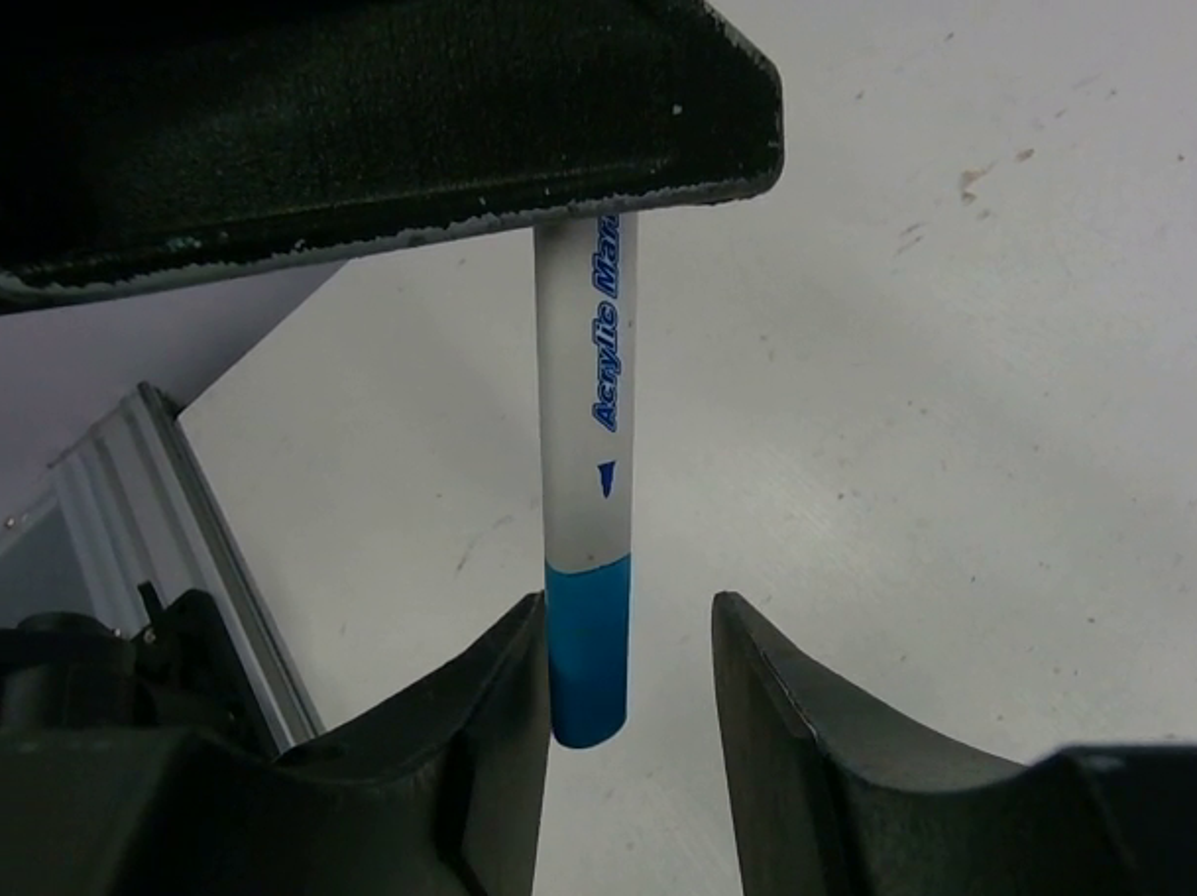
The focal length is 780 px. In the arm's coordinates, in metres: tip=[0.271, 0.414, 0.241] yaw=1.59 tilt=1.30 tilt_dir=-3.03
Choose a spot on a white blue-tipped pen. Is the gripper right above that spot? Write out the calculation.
White blue-tipped pen: at (586, 256)
Where the gripper would land: (631, 576)
Error right in the picture ≈ 0.019 m, after correcting for the viewing angle (in raw pixels, the point is left of the landing spot)
Error up in the picture ≈ 0.016 m
Picture right, in the arm's axes = (cos(yaw), sin(yaw)) = (cos(1.59), sin(1.59)) = (-0.019, 1.000)
Picture up, in the arm's axes = (-sin(yaw), cos(yaw)) = (-1.000, -0.019)
Move = error right × picture right + error up × picture up = 0.019 × (-0.019, 1.000) + 0.016 × (-1.000, -0.019) = (-0.016, 0.019) m
Goal = tip + move = (0.271, 0.414) + (-0.016, 0.019) = (0.255, 0.433) m
Distance to move = √((-0.016)² + 0.019²) = 0.025 m
Lined up (within 0.02 m)? 0.025 ≥ 0.02, so no
